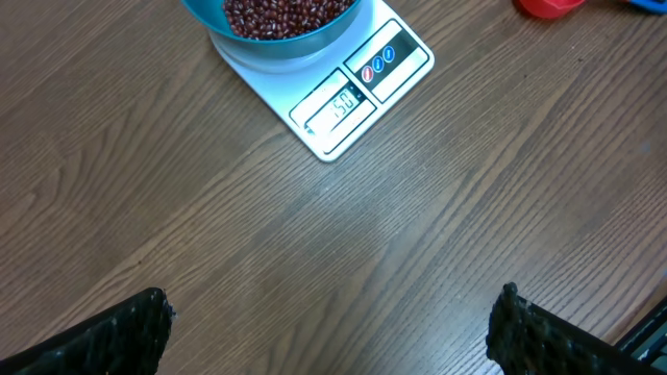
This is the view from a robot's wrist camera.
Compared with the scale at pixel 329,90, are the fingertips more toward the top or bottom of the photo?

Bottom.

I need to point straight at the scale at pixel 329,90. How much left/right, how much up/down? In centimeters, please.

0.5 cm to the left and 1.4 cm up.

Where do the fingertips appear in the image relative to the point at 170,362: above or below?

Above.

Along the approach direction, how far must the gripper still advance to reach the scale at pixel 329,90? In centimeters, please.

26.4 cm.

